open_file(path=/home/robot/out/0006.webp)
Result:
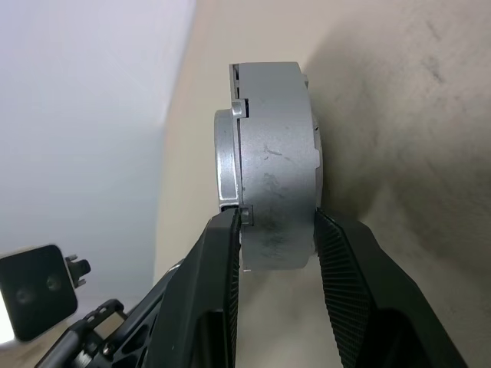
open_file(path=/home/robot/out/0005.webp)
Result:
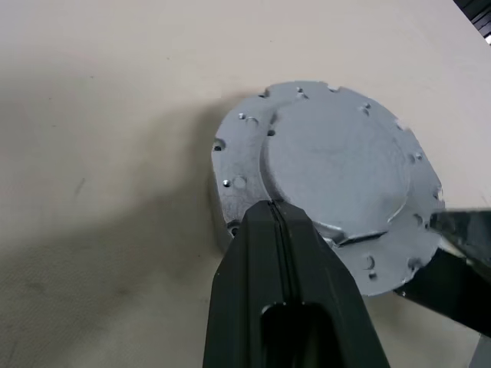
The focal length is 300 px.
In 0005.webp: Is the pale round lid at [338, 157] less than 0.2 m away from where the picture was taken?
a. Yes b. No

a

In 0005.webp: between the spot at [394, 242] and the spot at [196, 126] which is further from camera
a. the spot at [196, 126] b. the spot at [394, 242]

a

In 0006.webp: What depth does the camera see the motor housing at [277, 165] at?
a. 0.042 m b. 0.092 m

b

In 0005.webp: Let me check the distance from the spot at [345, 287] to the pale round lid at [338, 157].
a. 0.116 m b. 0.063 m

b

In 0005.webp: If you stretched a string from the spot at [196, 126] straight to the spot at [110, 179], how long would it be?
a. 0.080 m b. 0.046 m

b

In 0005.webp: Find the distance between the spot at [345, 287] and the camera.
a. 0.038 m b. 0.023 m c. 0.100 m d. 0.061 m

d

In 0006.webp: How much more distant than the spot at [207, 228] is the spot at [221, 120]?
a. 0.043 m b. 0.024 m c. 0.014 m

b

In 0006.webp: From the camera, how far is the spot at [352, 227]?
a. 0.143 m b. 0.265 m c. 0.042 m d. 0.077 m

d

